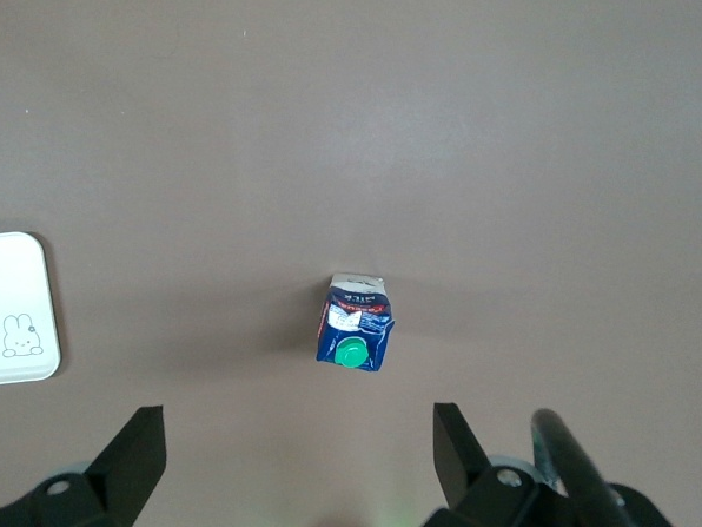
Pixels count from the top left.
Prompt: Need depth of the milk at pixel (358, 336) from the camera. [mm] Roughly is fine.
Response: 462mm.

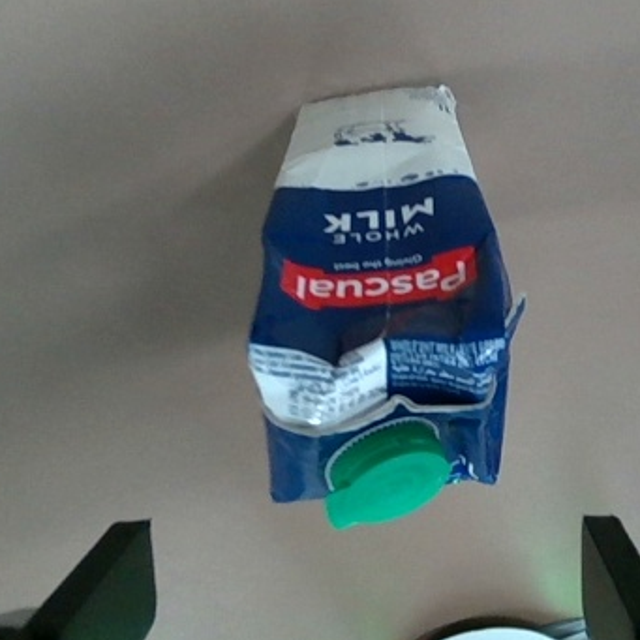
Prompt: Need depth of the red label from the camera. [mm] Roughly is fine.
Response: 196mm.

